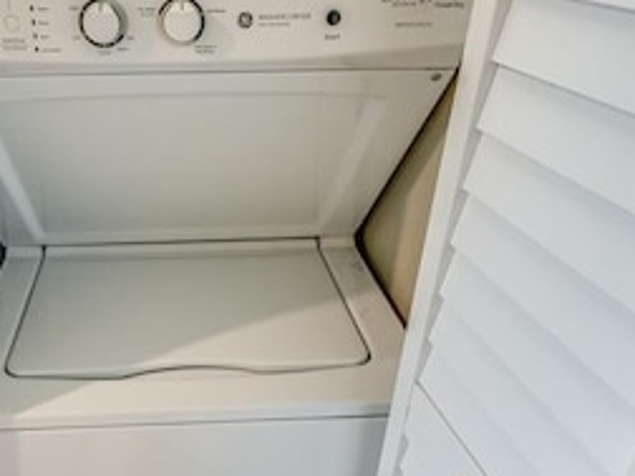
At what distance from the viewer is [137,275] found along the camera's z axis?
3.76 ft

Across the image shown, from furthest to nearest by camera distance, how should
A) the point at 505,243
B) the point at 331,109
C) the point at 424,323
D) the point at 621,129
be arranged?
the point at 331,109 > the point at 424,323 > the point at 505,243 > the point at 621,129

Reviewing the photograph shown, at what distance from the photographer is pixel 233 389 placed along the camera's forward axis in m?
0.92

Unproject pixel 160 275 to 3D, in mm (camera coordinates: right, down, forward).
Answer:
(-278, 66, 1151)

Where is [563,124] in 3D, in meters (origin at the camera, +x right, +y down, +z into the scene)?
(0.19, -0.09, 0.61)

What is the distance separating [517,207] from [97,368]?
0.59 metres

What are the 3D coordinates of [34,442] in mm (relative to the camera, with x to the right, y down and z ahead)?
(-384, 276, 863)

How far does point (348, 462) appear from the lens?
1.00 m

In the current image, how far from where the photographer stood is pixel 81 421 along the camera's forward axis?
0.86 metres

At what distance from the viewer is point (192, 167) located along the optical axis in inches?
41.2

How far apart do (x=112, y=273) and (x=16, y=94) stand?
399 mm

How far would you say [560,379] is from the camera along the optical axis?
62 cm

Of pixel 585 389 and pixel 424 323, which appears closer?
pixel 585 389

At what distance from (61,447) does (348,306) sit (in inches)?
19.5

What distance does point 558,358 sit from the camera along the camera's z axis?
0.63m

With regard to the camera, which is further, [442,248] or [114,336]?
[114,336]

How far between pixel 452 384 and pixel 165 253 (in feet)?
2.01

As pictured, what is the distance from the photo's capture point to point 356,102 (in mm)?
981

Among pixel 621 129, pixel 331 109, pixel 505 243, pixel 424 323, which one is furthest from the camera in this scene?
pixel 331 109

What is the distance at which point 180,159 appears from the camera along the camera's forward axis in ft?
3.36

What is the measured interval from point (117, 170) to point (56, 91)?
203 mm

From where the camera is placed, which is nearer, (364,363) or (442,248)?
(442,248)

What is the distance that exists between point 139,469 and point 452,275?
501 millimetres
